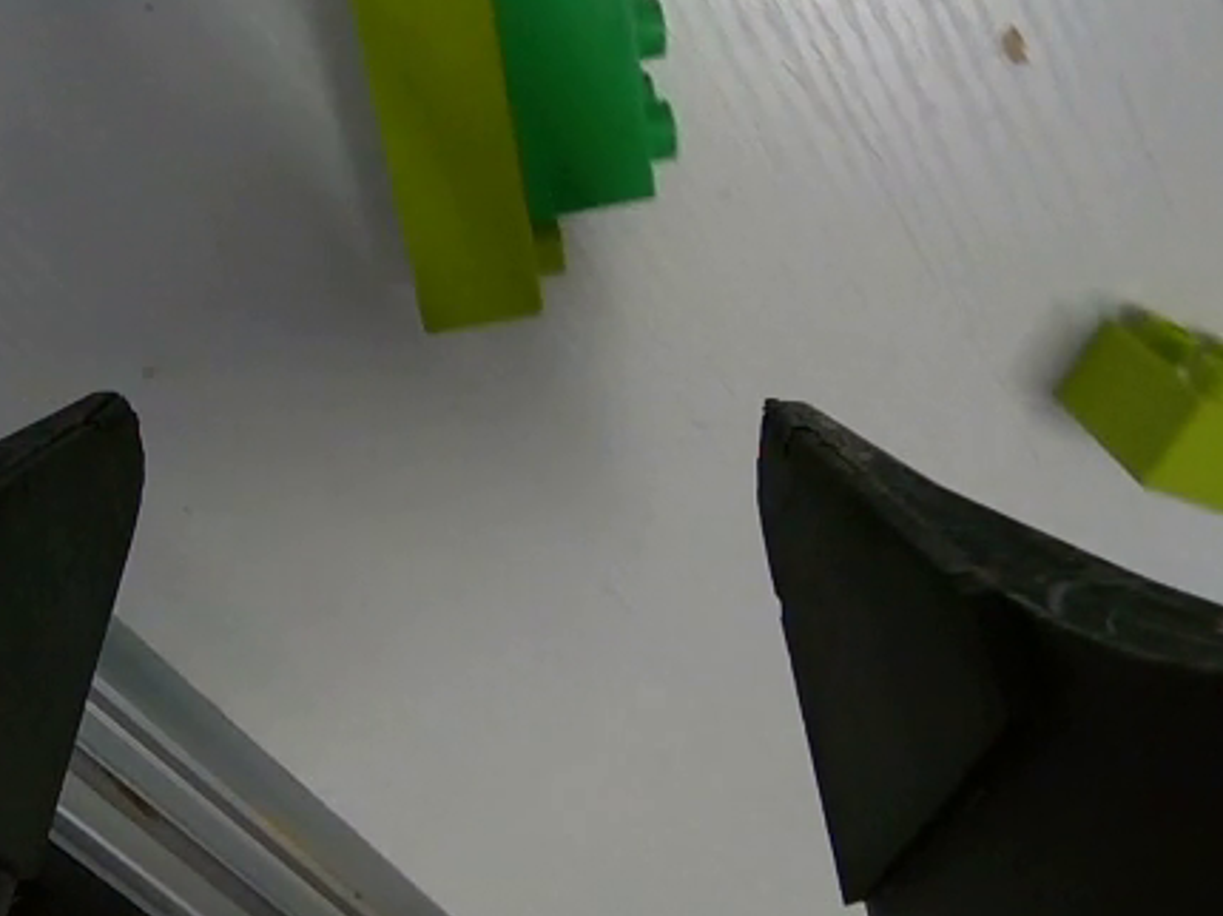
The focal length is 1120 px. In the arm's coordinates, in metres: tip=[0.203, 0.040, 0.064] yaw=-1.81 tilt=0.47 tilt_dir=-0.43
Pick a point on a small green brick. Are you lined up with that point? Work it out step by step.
Small green brick: at (1173, 402)
Going straight down, the gripper lands at: (436, 334)
Gap right in the image ≈ 0.130 m
Gap up in the image ≈ -0.021 m
Image right, in the arm's axes = (cos(yaw), sin(yaw)) = (cos(-1.81), sin(-1.81)) = (-0.237, -0.972)
Image up, in the arm's axes = (-sin(yaw), cos(yaw)) = (0.972, -0.237)
Move = gap right × image right + gap up × image up = 0.130 × (-0.237, -0.972) + (-0.021) × (0.972, -0.237) = (-0.051, -0.121) m
Target = tip + move = (0.203, 0.040) + (-0.051, -0.121) = (0.152, -0.081) m
Length of the move = √((-0.051)² + (-0.121)²) = 0.131 m
Lined up (within 0.02 m)? 0.131 ≥ 0.02, so no
